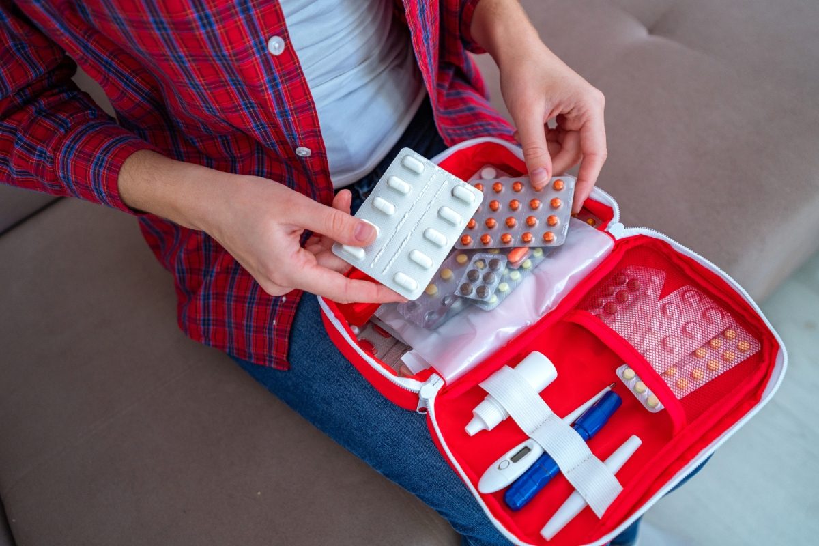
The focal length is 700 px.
How much distance separates the camera from the white pill blister pack at (411, 224)?
Answer: 20.1 inches
What's the range from the camera to the white dropper bottle at (495, 410)?
Answer: 19.5 inches
Roughly how far is the orange pill blister pack at (519, 213) from the clear plastic bag at (508, 313) in the actual scene?
Answer: 3.1 inches
